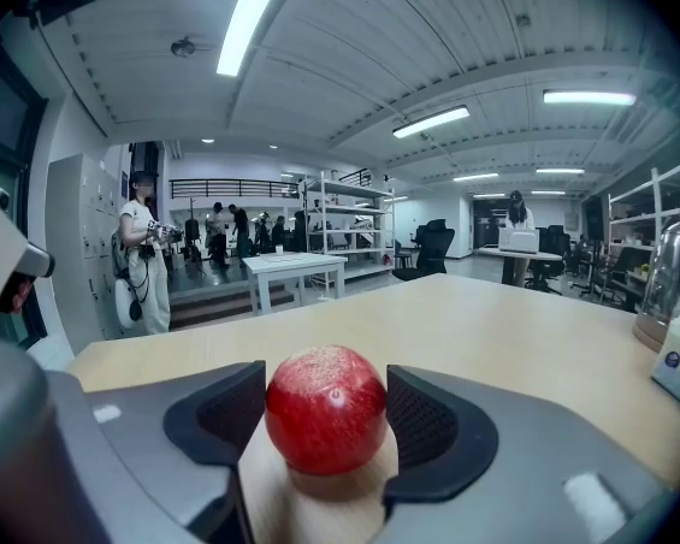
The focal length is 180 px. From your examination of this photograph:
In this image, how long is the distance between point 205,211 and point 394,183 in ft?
23.566

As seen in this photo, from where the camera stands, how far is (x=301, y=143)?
2910 mm

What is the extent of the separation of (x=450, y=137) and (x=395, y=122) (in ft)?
4.178

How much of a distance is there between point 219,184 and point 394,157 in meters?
6.432

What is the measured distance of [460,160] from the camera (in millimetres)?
3783

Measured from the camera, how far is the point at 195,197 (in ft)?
18.636

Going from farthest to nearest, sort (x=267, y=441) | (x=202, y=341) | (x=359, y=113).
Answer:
1. (x=359, y=113)
2. (x=202, y=341)
3. (x=267, y=441)

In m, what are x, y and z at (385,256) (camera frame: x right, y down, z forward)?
(1.125, -0.372, 4.421)

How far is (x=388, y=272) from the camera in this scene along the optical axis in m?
4.358

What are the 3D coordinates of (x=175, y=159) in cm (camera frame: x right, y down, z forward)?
(-631.8, -448.5, 482.6)

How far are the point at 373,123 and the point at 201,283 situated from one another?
12.568 feet

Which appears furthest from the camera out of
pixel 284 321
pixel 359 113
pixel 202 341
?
pixel 359 113

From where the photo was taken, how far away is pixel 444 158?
3.701 metres

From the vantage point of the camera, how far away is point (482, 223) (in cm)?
477.0

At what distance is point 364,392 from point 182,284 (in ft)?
12.057

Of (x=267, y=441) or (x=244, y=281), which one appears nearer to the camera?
(x=267, y=441)

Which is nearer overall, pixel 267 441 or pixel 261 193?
pixel 267 441

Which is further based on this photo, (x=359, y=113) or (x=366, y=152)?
(x=366, y=152)

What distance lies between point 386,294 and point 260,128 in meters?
3.425

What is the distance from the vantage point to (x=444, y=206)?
16.340 feet

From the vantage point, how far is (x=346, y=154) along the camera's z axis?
3608 millimetres

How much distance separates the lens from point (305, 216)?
3227 millimetres

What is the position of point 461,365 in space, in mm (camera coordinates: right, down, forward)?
(145, 108, 181)
